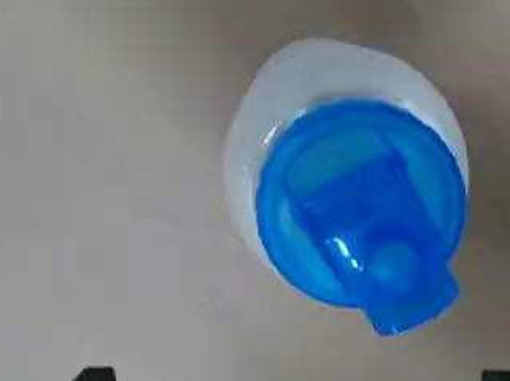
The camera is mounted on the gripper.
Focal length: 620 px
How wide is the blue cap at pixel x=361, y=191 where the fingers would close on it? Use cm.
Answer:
5.9 cm
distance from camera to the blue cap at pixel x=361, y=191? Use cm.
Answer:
17.1 cm
